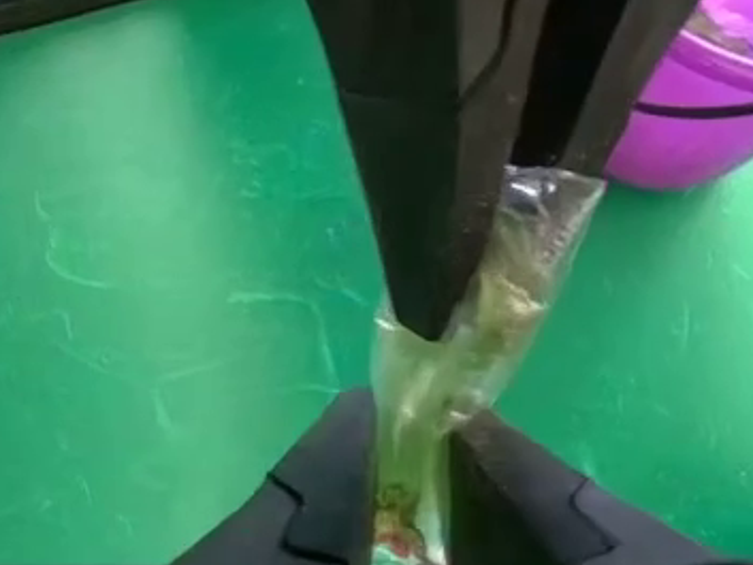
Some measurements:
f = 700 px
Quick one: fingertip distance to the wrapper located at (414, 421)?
approximately 0.1 inches
